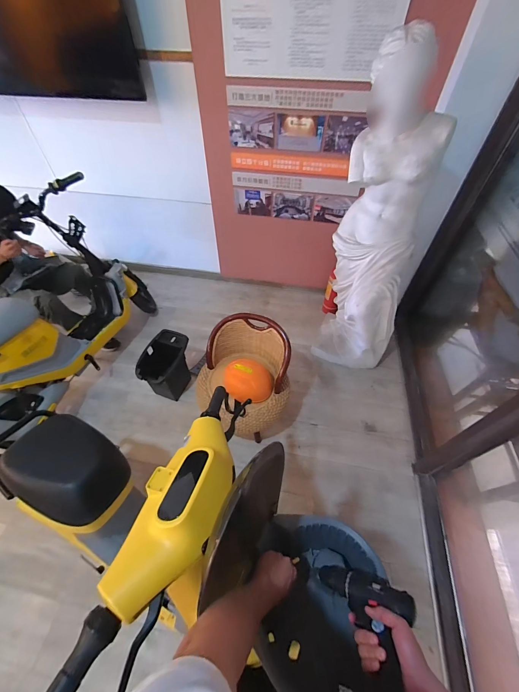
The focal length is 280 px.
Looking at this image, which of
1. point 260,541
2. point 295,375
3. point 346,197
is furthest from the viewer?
point 295,375

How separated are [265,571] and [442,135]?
58.96 inches

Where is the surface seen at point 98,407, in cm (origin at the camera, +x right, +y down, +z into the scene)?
(-104.7, 40.2, 181.5)

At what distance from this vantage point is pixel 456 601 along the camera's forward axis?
1.21 metres

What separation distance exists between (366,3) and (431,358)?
183.0 centimetres

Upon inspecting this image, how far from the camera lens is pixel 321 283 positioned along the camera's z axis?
220.5 cm

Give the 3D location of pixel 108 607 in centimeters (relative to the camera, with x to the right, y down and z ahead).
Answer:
(-23.0, 39.7, 42.3)

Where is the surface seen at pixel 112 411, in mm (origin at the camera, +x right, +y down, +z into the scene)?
(-967, 432, 1838)

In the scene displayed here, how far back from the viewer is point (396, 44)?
0.87 meters

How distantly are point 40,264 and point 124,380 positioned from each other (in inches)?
34.80

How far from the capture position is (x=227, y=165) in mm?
1722

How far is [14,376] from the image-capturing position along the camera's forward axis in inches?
52.53

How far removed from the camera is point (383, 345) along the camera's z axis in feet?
5.91

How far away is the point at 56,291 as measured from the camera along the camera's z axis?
6.228ft

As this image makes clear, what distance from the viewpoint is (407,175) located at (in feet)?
3.74

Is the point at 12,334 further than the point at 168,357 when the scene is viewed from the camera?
No

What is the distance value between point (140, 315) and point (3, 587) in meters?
1.60

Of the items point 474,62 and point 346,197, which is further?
point 346,197

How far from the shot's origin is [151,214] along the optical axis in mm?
2060

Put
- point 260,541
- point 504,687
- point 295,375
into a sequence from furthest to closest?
1. point 295,375
2. point 504,687
3. point 260,541

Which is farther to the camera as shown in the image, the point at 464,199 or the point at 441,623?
the point at 464,199

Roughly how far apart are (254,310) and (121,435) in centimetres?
137.1

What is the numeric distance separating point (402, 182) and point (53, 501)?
172.1cm
